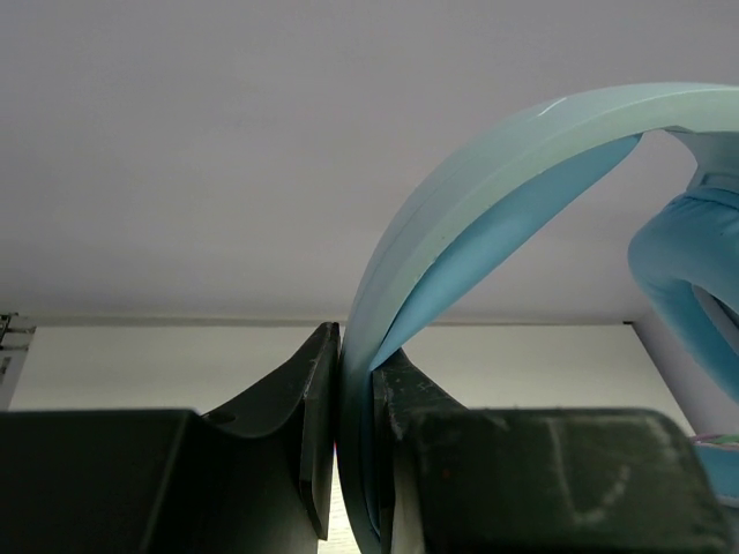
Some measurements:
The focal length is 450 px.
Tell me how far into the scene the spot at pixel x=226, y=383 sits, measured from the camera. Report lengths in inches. 26.5 inches
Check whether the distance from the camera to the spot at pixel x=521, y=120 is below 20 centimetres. yes
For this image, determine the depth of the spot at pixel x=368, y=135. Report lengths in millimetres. 508 millimetres
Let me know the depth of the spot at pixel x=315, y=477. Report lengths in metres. 0.089 metres
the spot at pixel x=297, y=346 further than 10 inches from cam yes
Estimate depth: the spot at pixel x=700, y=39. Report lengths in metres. 0.480 metres
